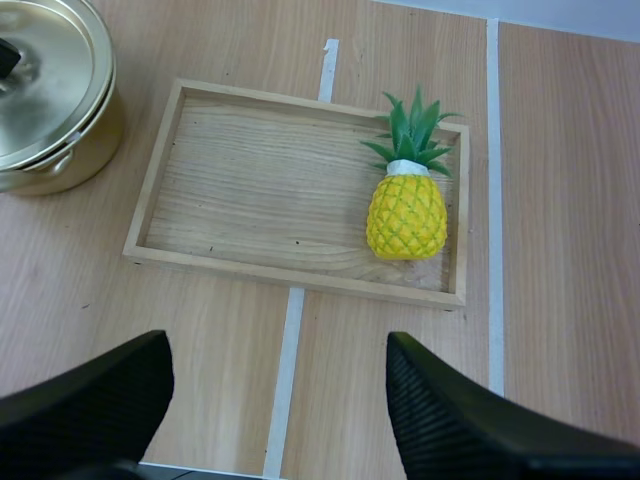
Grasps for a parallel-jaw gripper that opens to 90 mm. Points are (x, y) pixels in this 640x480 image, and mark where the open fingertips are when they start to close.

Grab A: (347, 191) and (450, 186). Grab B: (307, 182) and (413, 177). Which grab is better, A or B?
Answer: A

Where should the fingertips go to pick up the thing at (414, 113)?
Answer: [[357, 184], [449, 181]]

